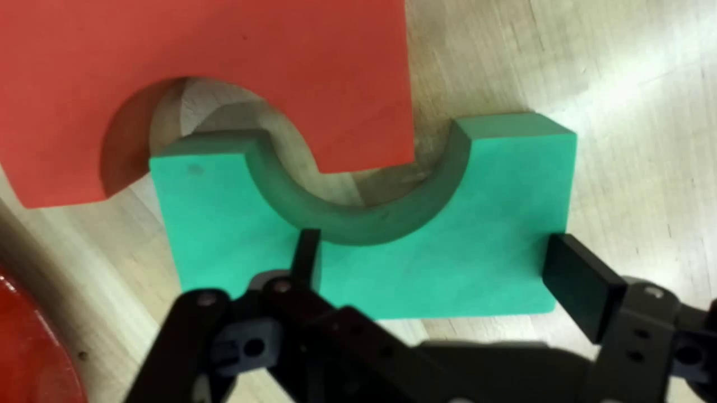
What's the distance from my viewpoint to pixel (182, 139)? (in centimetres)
16.8 centimetres

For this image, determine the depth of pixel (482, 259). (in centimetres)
16.1 centimetres

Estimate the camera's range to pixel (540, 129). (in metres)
0.149 metres

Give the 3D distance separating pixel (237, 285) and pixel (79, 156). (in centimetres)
7.5 centimetres

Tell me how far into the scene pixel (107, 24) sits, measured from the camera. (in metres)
0.131 metres

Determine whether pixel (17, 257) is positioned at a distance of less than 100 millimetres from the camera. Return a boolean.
False

